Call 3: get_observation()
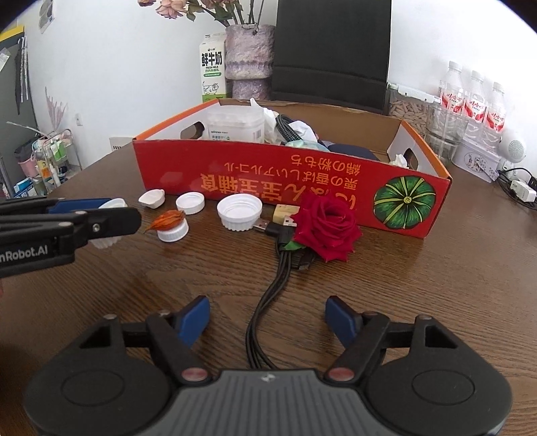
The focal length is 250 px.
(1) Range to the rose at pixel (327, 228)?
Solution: 0.184 m
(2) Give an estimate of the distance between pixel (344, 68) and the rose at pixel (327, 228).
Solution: 0.431 m
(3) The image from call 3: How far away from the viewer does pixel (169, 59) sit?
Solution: 0.654 m
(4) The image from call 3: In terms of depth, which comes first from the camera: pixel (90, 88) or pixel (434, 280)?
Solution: Pixel (434, 280)
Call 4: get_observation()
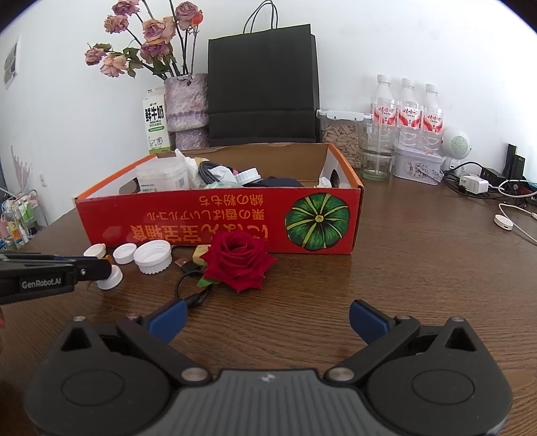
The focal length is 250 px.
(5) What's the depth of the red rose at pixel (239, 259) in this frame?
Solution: 0.194 m
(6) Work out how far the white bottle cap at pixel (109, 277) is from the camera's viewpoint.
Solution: 0.208 m
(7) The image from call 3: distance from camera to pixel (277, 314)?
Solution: 0.164 m
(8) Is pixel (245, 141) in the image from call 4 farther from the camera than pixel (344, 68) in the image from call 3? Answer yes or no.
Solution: Yes
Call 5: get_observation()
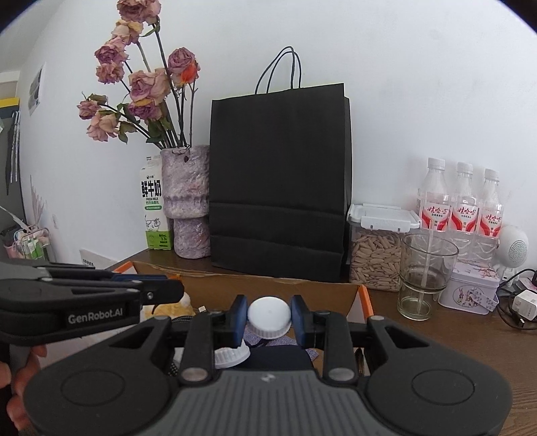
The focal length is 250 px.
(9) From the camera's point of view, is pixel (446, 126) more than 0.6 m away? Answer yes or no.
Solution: No
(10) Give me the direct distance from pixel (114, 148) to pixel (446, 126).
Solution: 0.939 m
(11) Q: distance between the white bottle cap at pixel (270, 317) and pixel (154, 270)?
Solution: 0.273 m
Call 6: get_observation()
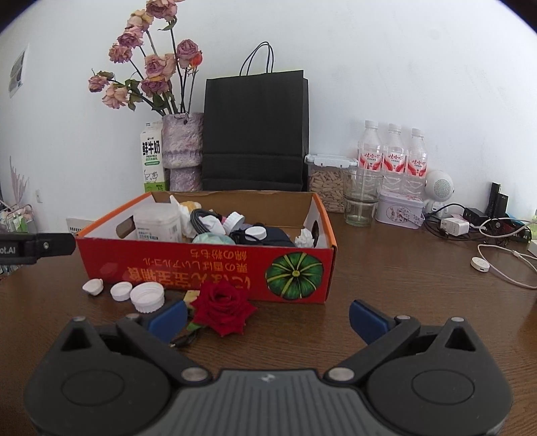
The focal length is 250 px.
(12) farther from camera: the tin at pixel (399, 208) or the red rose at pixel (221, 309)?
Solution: The tin
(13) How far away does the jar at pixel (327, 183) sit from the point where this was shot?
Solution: 0.544 m
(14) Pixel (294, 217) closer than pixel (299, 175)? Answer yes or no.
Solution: Yes
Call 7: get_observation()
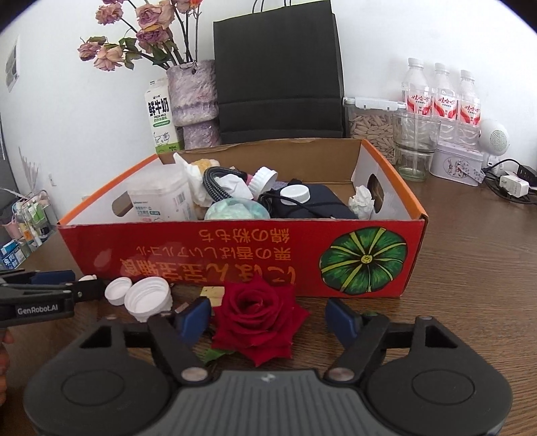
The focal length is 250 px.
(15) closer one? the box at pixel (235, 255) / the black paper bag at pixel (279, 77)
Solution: The box
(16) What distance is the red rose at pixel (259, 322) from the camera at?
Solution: 0.136 m
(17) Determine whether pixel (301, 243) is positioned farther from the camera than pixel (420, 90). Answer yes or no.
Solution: No
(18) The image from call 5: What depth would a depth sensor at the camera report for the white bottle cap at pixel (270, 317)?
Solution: 0.121 m
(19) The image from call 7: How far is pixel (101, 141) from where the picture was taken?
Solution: 0.773 m
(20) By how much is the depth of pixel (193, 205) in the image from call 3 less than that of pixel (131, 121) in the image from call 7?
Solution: 0.440 m
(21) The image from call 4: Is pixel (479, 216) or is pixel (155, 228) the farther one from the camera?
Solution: Pixel (479, 216)
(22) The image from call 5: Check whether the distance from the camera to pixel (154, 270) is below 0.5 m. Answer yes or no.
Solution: Yes
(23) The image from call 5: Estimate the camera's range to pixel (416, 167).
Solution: 0.396 m
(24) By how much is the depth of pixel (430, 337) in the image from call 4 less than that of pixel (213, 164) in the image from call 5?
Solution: 0.369 m
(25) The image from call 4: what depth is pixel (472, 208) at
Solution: 0.340 m
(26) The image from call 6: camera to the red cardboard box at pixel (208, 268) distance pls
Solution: 0.259 m
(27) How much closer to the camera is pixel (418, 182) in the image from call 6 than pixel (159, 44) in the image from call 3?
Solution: 0.091 m
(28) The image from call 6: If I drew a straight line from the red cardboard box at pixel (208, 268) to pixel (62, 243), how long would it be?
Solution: 0.152 m
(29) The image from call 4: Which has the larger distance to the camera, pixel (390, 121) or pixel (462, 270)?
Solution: Pixel (390, 121)
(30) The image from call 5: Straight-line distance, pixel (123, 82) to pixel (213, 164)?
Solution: 0.556 m
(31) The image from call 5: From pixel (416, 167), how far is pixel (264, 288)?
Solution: 0.356 m
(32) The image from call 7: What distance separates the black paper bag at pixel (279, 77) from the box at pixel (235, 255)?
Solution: 0.395 m
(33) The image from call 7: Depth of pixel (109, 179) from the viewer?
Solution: 0.877 m
